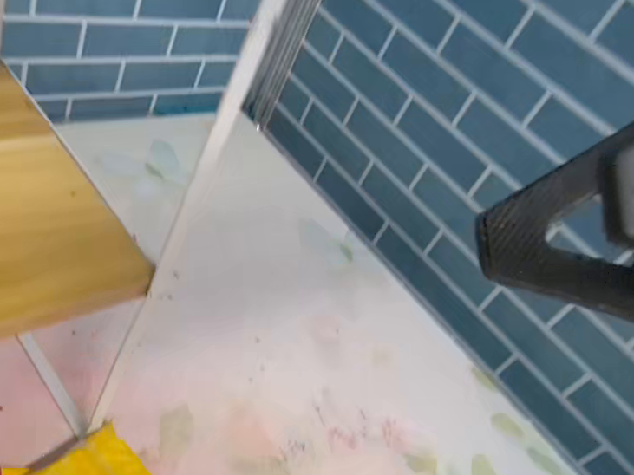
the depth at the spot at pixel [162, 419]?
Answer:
42.5 centimeters
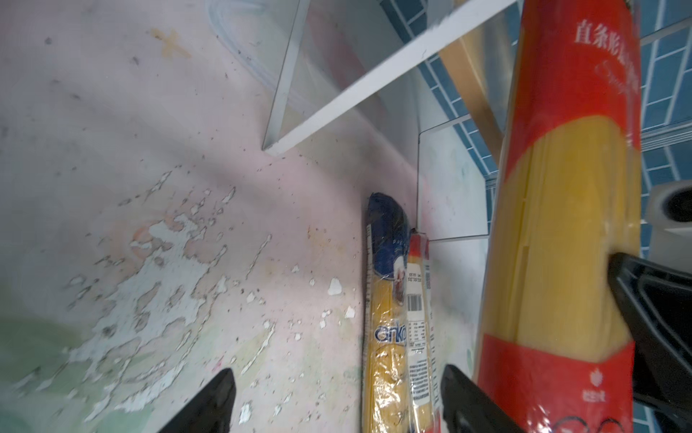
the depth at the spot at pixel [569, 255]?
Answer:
10.8 centimeters
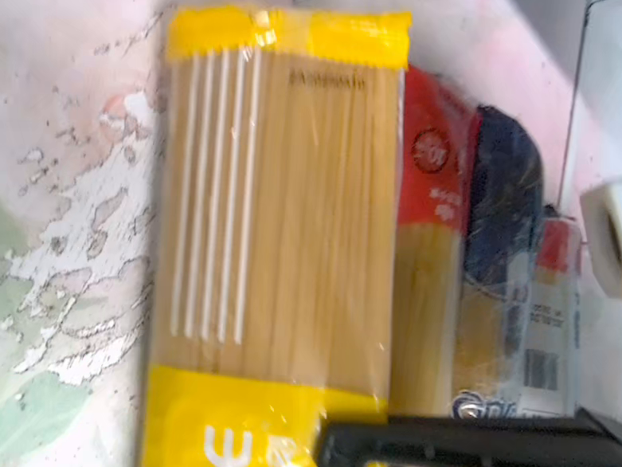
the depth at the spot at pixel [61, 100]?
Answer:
17.1 centimeters
